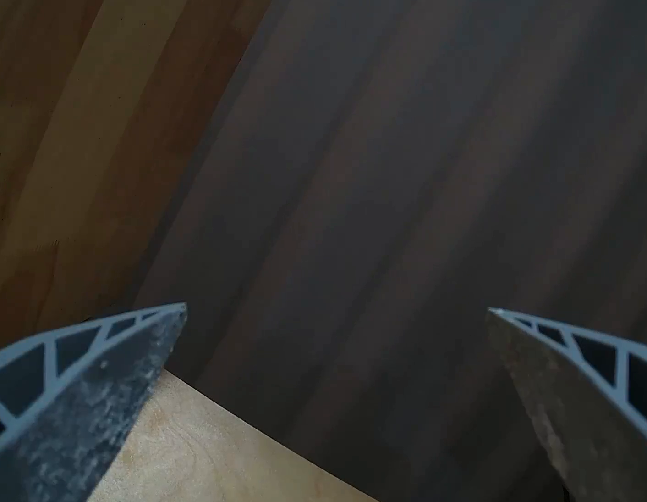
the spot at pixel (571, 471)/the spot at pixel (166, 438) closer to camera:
The spot at pixel (571, 471)
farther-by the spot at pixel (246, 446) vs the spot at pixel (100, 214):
5.9 cm
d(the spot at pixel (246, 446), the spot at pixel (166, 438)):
7.0 cm
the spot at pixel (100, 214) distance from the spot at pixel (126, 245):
8.0 cm
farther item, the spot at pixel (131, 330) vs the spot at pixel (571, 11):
The spot at pixel (571, 11)
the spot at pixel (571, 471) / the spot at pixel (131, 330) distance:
8.8 cm
